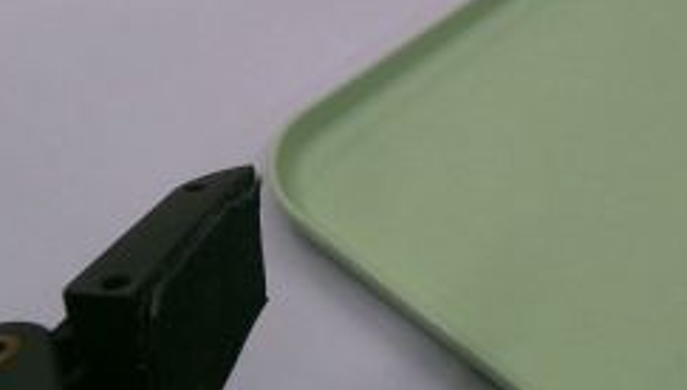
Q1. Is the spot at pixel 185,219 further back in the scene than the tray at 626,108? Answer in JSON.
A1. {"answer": false}

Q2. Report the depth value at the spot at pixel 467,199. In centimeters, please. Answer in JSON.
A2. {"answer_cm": 20.7}

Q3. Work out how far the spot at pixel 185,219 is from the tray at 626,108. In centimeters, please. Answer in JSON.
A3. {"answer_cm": 20.0}

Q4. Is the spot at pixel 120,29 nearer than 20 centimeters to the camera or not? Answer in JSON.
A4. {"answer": false}

